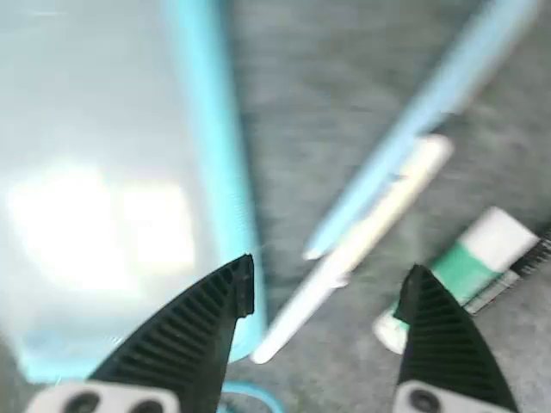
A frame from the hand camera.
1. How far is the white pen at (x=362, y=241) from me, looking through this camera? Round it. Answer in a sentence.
The white pen at (x=362, y=241) sits about 18 cm away.
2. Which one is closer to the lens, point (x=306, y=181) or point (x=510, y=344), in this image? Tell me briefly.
Closer: point (x=306, y=181)
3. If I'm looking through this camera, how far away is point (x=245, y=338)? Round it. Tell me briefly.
Around 22 cm.
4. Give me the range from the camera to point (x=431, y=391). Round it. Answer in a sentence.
It's about 7 cm away.
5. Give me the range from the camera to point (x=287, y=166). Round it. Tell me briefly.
Somewhere near 18 cm.
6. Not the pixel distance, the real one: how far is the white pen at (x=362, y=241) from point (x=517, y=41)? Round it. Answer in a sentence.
I get 10 cm.
